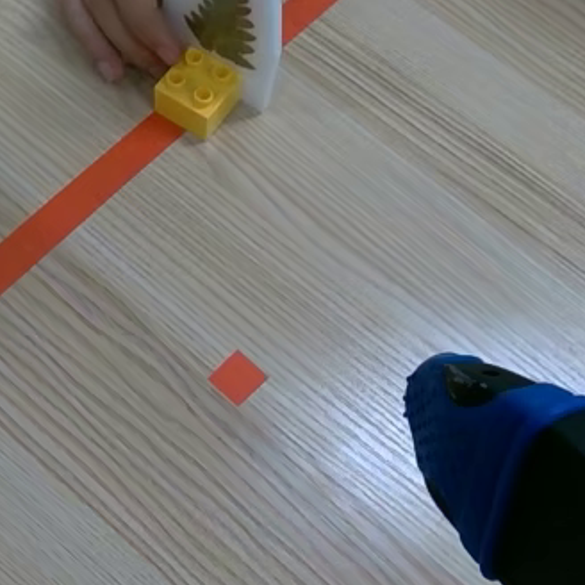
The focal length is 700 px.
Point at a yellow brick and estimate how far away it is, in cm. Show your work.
Location: (197, 95)
Edges: (177, 123), (219, 59)
Span in the image = sqrt((219 - 177)^2 + (123 - 59)^2) = 77 px
True span: about 3.7 cm
Distance = focal length * true span / span in the image = 700 * 3.7 / 77 = 33.6 cm
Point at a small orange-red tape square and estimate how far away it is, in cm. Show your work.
Location: (236, 377)
Edges: (222, 363), (253, 394)
Span in the image = sqrt((253 - 222)^2 + (394 - 363)^2) = 44 px
True span: about 1.9 cm
Distance = focal length * true span / span in the image = 700 * 1.9 / 44 = 30.2 cm
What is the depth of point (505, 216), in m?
0.35
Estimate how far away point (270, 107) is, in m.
0.36
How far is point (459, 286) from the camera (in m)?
0.34
